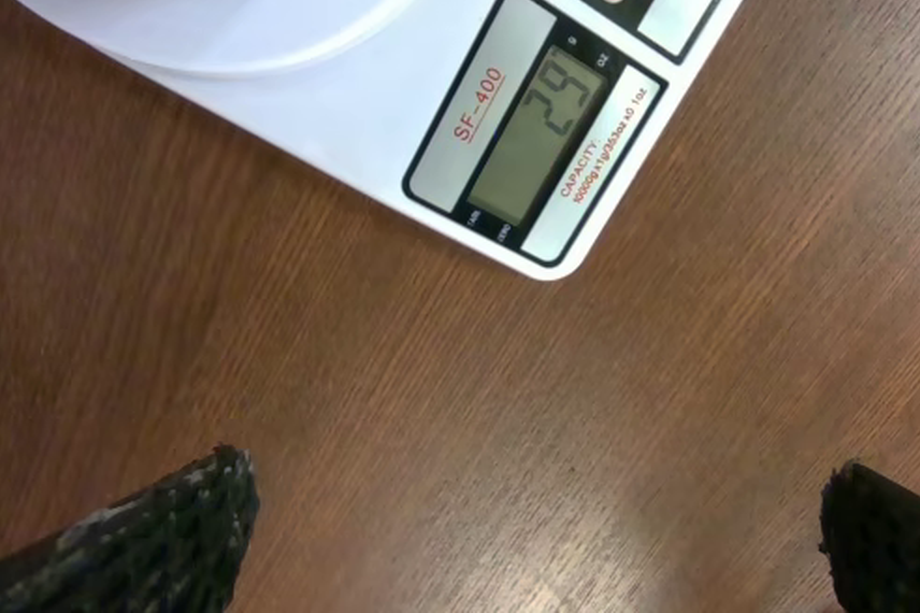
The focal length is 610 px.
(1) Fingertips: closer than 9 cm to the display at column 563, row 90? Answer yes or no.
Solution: No.
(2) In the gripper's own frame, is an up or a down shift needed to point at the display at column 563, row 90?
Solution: Up.
